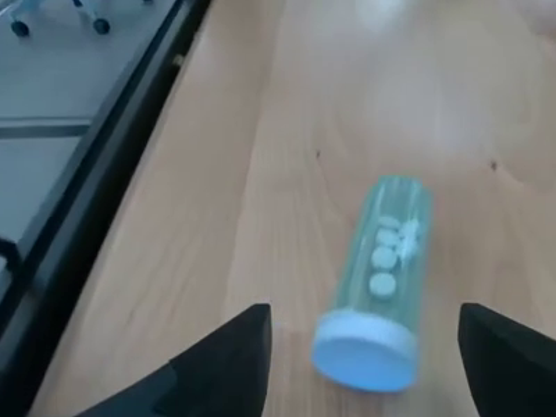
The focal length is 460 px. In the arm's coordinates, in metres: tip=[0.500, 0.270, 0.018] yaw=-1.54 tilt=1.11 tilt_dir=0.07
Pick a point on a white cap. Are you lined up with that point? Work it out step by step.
White cap: pixel (363, 357)
Where the gripper would land if lowered vertically: (378, 323)
Error right in the image: about -0.003 m
Error up in the image: about -0.005 m
Image right, in the arm's axes = (cos(yaw), sin(yaw)) = (cos(-1.54), sin(-1.54)) = (0.031, -1.000)
Image up, in the arm's axes = (-sin(yaw), cos(yaw)) = (1.000, 0.031)
Move = error right * image right + error up * image up = -0.003 * (0.031, -1.000) + (-0.005) * (1.000, 0.031) = (-0.005, 0.003) m
Target = tip + move = (0.500, 0.270) + (-0.005, 0.003) = (0.495, 0.273) m
Length of the move = sqrt((-0.005)^2 + 0.003^2) = 0.006 m
Lined up (within 0.02 m)? 0.006 < 0.02, so yes
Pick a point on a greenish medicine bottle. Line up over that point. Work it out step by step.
Greenish medicine bottle: pixel (378, 278)
Where the gripper would land if lowered vertically: (378, 323)
Error right in the image: about 0.001 m
Error up in the image: about 0.015 m
Image right, in the arm's axes = (cos(yaw), sin(yaw)) = (cos(-1.54), sin(-1.54)) = (0.031, -1.000)
Image up, in the arm's axes = (-sin(yaw), cos(yaw)) = (1.000, 0.031)
Move = error right * image right + error up * image up = 0.001 * (0.031, -1.000) + 0.015 * (1.000, 0.031) = (0.015, -0.001) m
Target = tip + move = (0.500, 0.270) + (0.015, -0.001) = (0.515, 0.269) m
Length of the move = sqrt(0.015^2 + (-0.001)^2) = 0.015 m
Lined up already (within 0.02 m)? 0.015 < 0.02, so yes
